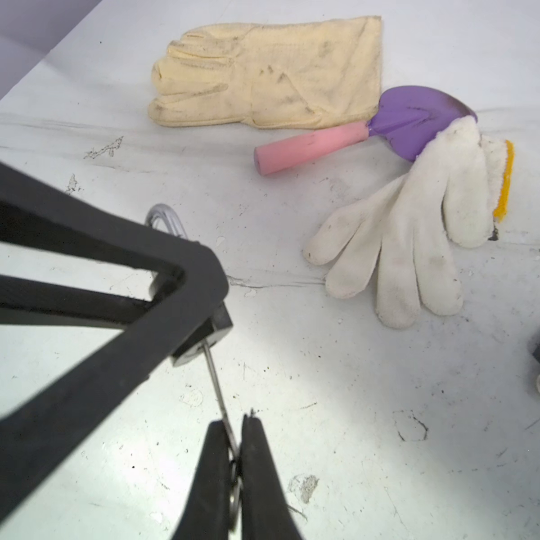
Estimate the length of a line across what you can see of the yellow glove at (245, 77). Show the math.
True size ~ 24.6 cm
Opposite edges: (152, 82), (381, 70)
Size in the image = sqrt((381 - 152)**2 + (82 - 70)**2) = 229 px
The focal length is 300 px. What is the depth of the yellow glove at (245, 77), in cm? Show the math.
Depth = focal length * true size / size in the image = 300 * 24.6 / 229 = 32.2 cm
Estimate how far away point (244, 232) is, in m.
0.284
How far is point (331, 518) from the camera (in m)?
0.211
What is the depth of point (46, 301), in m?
0.093
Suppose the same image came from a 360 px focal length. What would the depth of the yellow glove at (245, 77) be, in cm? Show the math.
Depth = focal length * true size / size in the image = 360 * 24.6 / 229 = 38.7 cm
